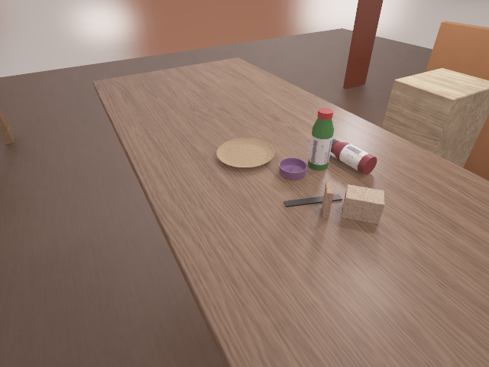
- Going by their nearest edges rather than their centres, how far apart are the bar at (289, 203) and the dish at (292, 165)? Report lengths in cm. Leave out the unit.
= 6.4
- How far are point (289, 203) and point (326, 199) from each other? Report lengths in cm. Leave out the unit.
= 8.0
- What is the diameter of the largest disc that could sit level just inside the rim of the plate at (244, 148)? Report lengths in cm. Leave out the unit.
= 13.3
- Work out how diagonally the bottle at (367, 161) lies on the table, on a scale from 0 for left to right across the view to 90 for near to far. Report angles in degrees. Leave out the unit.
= 57
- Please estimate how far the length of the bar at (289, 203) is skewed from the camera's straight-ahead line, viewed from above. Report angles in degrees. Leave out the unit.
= 81
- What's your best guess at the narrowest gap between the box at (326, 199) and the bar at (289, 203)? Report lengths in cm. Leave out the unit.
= 1.1
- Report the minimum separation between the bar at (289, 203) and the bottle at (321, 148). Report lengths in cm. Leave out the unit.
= 8.9
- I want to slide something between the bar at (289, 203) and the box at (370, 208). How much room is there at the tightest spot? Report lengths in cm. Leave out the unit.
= 0.9
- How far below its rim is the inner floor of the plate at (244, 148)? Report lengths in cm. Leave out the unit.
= 0.8
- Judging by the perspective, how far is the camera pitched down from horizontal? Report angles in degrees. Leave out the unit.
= 36
